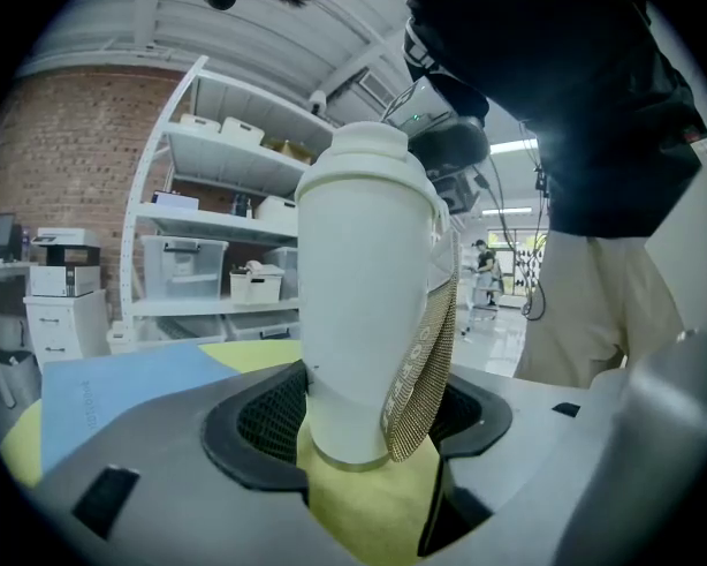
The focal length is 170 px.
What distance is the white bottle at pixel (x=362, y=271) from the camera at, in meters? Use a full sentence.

Relative to the camera, the white bottle at pixel (x=362, y=271) sits at a depth of 0.07m.

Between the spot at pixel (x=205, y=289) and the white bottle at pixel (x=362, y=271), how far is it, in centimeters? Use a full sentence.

Measured point to point, the white bottle at pixel (x=362, y=271) and the spot at pixel (x=205, y=289) are 102cm apart.

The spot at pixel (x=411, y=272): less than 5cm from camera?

Nope.

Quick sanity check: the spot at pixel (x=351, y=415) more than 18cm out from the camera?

Nope.

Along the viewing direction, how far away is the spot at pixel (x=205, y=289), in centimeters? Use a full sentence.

The distance from the camera to the spot at pixel (x=205, y=289) is 75cm.

